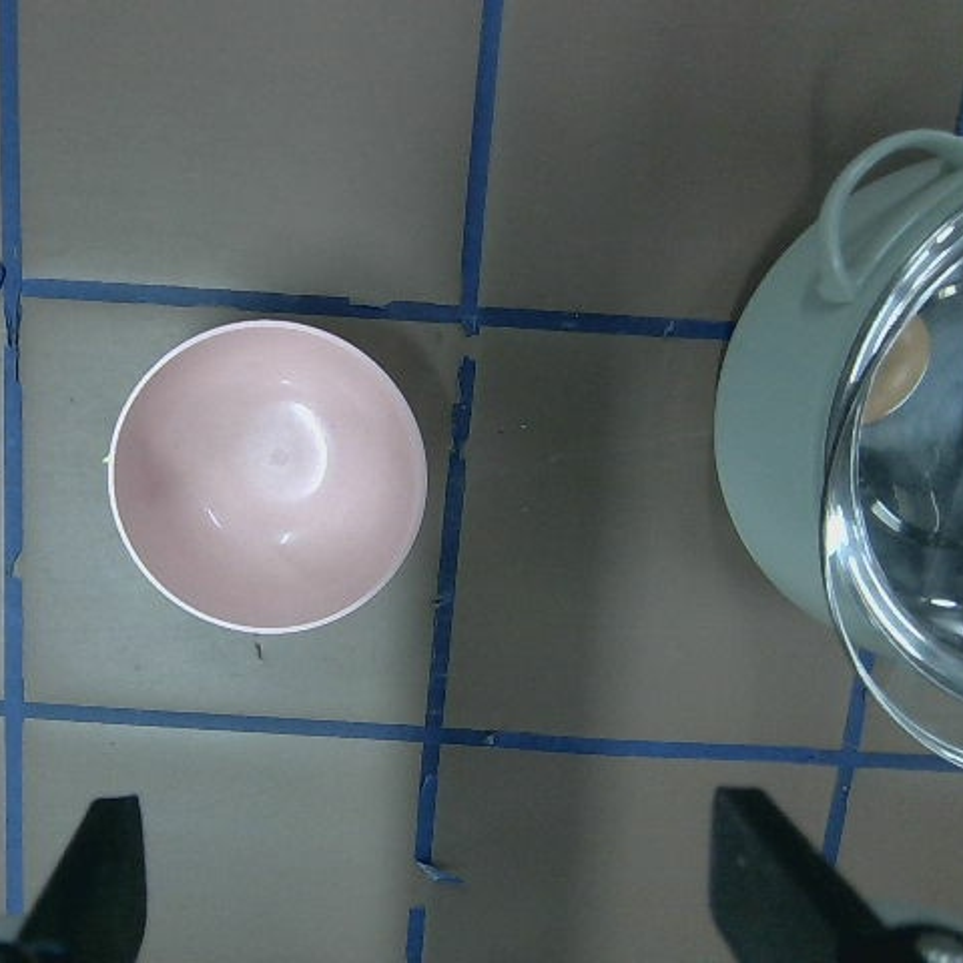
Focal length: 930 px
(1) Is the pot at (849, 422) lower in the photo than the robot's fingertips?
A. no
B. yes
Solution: A
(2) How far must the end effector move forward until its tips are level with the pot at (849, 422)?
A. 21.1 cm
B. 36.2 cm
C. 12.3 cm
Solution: A
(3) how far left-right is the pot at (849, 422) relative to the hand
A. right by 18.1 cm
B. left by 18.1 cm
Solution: A
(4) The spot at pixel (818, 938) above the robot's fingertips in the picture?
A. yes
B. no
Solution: B
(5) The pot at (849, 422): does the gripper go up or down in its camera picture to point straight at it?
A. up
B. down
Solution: A
